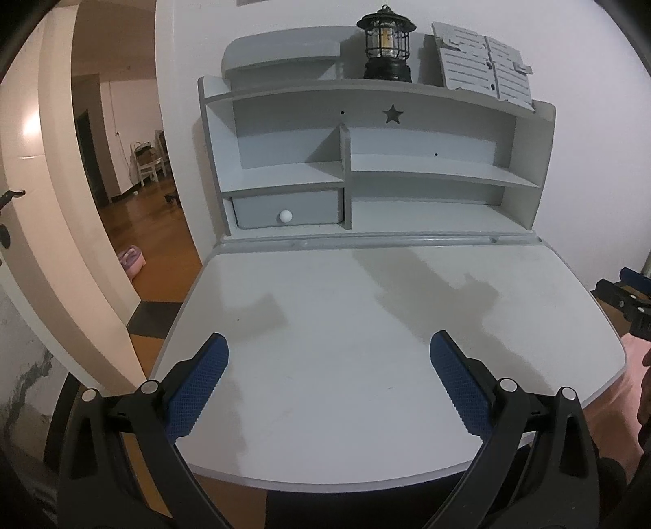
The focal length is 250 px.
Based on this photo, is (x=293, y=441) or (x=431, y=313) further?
(x=431, y=313)

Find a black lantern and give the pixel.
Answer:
(385, 45)

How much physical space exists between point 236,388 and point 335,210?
0.374 m

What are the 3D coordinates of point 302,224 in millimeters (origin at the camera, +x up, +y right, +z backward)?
(82, -51, -522)

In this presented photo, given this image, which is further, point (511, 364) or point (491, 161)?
point (491, 161)

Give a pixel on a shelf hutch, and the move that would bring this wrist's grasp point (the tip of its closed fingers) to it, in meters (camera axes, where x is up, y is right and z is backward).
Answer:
(366, 163), offset (0.238, 0.082, -0.345)

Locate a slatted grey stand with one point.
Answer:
(484, 67)

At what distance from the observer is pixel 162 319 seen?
3.781ft

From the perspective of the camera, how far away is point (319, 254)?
445 mm

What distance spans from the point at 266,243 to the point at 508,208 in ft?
2.175

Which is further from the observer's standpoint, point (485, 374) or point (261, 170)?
point (261, 170)

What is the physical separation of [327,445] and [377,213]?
0.486 m

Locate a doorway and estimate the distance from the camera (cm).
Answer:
(134,183), 336.6 cm

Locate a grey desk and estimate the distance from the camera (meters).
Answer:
[366, 309], 0.336 meters

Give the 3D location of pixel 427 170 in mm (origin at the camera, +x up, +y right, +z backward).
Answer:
(183, 200, -441)

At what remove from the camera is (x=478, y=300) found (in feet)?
1.088

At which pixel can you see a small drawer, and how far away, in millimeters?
[285,212], 491 millimeters

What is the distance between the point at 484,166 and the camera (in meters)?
0.515

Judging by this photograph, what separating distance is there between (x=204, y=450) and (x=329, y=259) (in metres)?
0.346

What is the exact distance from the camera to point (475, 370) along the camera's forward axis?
2.81 inches

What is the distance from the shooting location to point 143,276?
1464mm

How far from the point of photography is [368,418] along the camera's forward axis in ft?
0.709

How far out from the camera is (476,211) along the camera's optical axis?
0.574 metres
